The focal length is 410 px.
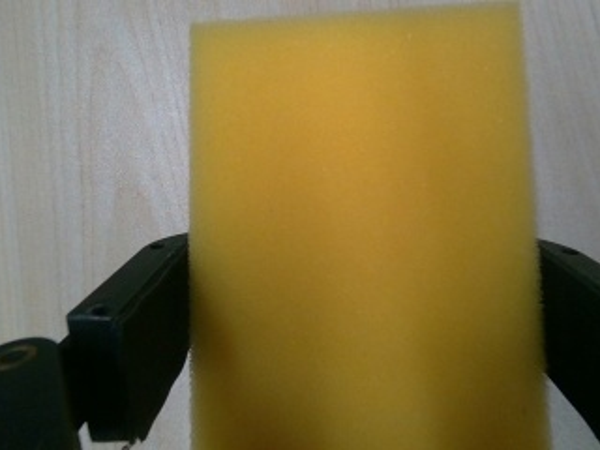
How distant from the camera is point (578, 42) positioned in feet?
0.364

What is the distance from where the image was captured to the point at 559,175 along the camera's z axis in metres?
0.109

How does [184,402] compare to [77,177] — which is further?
[77,177]

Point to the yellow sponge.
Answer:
[366,233]

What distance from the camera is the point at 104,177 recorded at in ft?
0.407

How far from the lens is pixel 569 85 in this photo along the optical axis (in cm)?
11.0

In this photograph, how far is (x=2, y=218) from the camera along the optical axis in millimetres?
127

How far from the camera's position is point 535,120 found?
11.1cm

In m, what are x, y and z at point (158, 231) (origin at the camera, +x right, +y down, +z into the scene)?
(-0.041, 0.002, 0.121)

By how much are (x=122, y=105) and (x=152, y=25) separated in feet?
0.087

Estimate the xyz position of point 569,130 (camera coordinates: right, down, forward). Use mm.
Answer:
(74, -26, 109)

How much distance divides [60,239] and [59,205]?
10 mm

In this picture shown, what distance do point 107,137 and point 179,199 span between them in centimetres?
3.0

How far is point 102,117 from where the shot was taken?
0.412 feet

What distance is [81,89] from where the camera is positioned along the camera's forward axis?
0.417ft

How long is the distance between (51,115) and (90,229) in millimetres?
38

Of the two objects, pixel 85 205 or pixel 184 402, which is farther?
pixel 85 205
